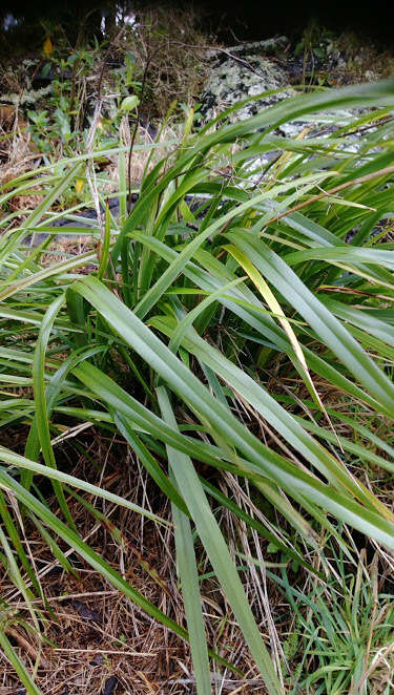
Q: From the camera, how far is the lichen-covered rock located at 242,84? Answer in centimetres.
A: 306.4cm
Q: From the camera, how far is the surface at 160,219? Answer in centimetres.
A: 161.6cm
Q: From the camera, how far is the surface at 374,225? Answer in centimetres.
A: 165.8cm
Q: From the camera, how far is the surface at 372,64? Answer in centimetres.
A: 331.3cm
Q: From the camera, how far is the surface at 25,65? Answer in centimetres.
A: 309.0cm
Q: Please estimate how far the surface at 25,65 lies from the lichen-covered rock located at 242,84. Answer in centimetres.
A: 93.1cm
